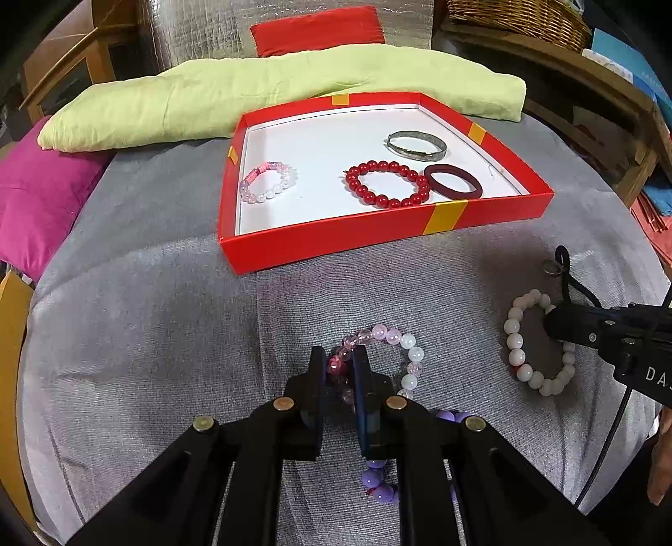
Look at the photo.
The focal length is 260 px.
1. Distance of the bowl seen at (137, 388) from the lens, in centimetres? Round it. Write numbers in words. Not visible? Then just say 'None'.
None
2. Checking: how far is the surface at (347, 170) from my camera right now, in centimetres? Round it. Write numbers in words.
twenty centimetres
3. Judging by depth only, is the surface at (382, 384) nearer to the viewer than the grey woven cloth seen at (147, 336)? Answer yes or no. Not visible? Then just say 'None'.
yes
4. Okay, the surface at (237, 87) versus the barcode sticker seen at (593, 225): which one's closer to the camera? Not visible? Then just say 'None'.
None
5. If I'm looking through this camera, how far away is the surface at (393, 205), in centimetres? Round it. Write numbers in words.
seventeen centimetres
